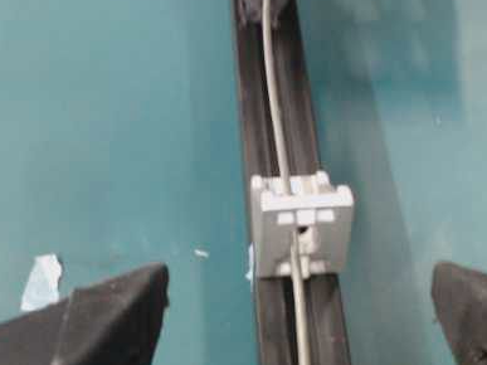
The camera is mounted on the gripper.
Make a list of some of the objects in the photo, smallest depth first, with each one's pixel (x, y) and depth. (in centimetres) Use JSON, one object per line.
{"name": "white plastic clip", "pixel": [321, 212], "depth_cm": 17.0}
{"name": "white tape piece", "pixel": [40, 290], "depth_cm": 23.4}

